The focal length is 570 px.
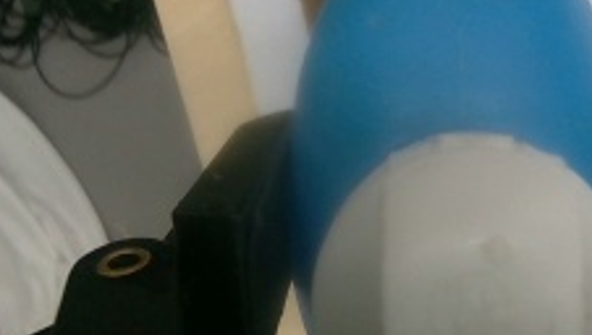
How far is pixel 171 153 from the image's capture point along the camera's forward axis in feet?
4.565

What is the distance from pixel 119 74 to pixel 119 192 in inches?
11.13

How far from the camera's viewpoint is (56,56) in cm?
150.4

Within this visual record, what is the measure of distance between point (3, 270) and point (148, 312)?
5.113ft

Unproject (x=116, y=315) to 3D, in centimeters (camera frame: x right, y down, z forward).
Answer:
(-1.9, 1.6, 6.7)

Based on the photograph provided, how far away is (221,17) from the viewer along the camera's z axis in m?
0.556

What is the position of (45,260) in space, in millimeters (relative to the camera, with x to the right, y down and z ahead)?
(-570, 213, 1455)

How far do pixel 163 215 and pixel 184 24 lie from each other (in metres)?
0.903

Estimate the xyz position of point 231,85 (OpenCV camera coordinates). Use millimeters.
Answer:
(-59, -80, 559)

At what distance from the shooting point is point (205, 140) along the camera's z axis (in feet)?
1.902

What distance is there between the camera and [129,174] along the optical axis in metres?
1.449

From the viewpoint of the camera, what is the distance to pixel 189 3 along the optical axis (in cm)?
57.0

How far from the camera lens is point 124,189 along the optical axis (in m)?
1.459

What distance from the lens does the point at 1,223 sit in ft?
4.850

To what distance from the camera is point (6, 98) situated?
1.579 meters

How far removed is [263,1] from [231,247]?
1.579 ft
